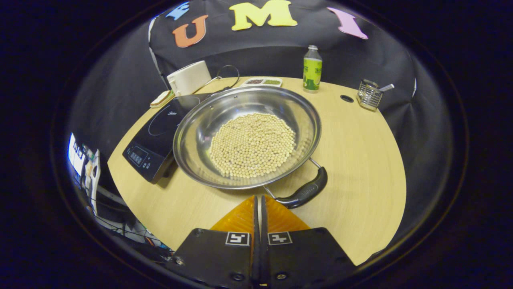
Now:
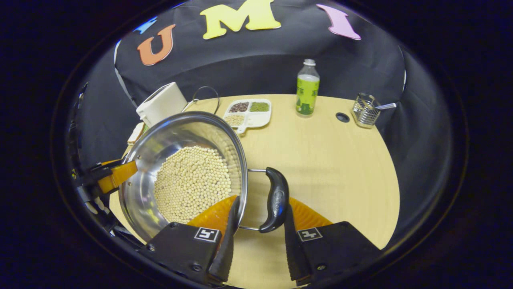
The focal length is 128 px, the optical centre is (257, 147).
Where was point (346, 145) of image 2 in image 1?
[346, 116]
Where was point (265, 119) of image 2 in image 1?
hidden
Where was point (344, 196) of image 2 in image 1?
[338, 154]
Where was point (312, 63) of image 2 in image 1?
[315, 48]
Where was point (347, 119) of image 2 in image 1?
[351, 101]
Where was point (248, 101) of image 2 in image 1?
[263, 79]
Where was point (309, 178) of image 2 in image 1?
hidden
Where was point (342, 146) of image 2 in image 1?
[341, 116]
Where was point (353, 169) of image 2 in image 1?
[351, 134]
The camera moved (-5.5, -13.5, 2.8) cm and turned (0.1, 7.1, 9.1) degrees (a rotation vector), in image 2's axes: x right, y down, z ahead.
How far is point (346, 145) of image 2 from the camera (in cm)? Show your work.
In image 1: (346, 116)
Lens distortion: too large to triangulate
Estimated depth: about 30.8 cm
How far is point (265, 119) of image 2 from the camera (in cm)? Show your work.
In image 1: hidden, so can't triangulate
Estimated depth: about 39.4 cm
